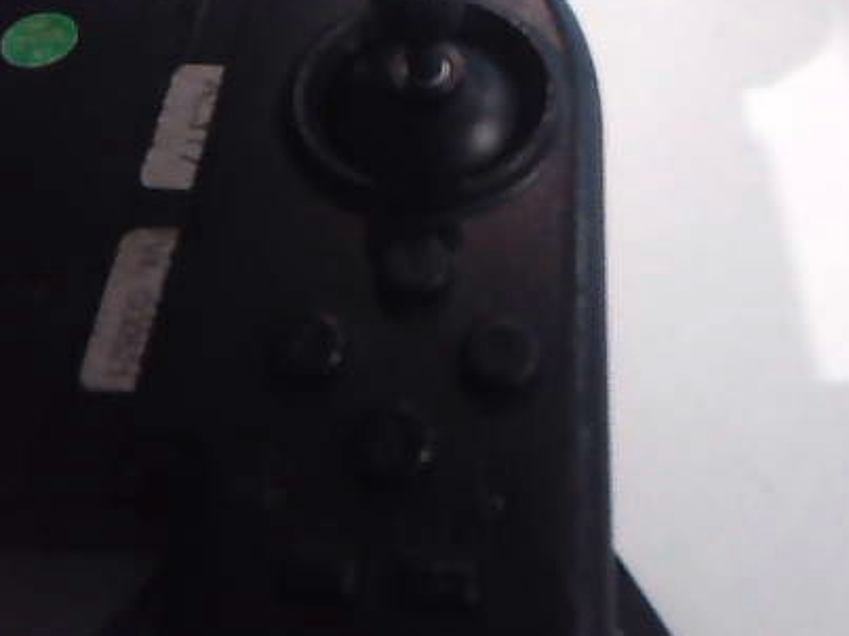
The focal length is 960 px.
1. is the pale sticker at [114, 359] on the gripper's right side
no
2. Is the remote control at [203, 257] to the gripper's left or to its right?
Left, no doubt.
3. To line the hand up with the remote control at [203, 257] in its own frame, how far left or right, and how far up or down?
Move the gripper 0.020 m to the left and 0.025 m up.
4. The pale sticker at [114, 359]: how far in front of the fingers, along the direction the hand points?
Something like 0.013 m.
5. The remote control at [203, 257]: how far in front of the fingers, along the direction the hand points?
Approx. 0.016 m.
